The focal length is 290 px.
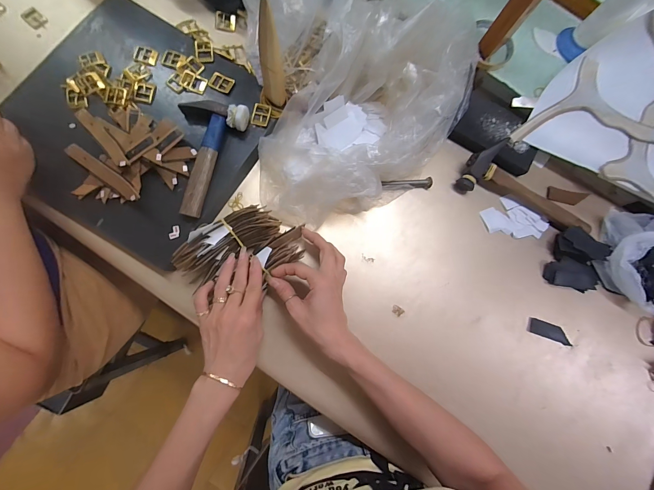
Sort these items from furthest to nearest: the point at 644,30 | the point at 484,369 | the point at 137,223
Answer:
the point at 644,30 → the point at 484,369 → the point at 137,223

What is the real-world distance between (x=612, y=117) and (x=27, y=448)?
1699mm

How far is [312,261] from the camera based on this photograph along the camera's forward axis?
1.379ft

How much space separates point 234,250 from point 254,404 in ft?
2.84

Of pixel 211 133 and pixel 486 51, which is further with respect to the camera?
pixel 486 51

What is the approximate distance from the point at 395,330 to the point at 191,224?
0.32 m

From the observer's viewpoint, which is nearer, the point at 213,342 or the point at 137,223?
the point at 213,342

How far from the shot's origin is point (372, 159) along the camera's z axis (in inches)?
15.27

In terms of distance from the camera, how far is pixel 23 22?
42.6cm

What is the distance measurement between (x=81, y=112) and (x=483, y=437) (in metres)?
0.70

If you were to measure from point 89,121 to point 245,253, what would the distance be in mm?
274

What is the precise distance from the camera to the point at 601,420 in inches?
16.62

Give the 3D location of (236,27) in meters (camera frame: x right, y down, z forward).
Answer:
(-0.144, -0.346, 0.463)

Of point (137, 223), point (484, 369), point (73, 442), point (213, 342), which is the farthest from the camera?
point (73, 442)

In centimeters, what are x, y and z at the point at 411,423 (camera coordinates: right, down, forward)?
(9.6, 20.3, 33.1)

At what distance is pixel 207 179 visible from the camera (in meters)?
0.39

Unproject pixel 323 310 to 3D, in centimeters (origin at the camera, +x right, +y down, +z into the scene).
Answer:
(-0.4, 7.7, 34.1)

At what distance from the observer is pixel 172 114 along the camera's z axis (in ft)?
1.34

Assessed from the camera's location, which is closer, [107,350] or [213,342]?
[213,342]

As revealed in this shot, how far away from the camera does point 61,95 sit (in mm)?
391

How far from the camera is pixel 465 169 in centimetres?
44.9

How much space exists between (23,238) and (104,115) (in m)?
0.18

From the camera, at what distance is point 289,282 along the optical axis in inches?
15.05
